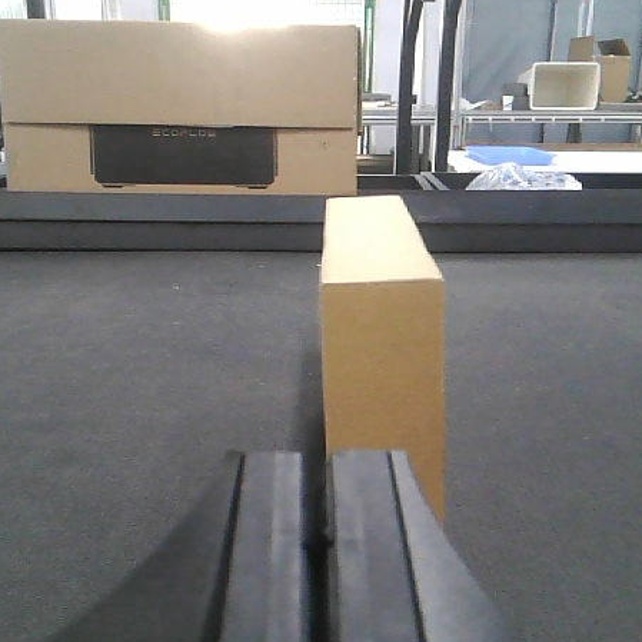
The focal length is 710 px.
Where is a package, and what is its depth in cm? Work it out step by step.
Pixel: (383, 362)
Edges: (322, 358), (443, 358)
Size in the image = 443 − 322 = 121 px
Real size ≈ 5.3 cm
Depth = focal length × real size ÷ size in the image = 710 × 5.3 ÷ 121 = 31.1 cm
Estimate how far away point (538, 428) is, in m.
0.495
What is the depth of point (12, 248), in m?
0.962
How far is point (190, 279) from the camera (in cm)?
83.0
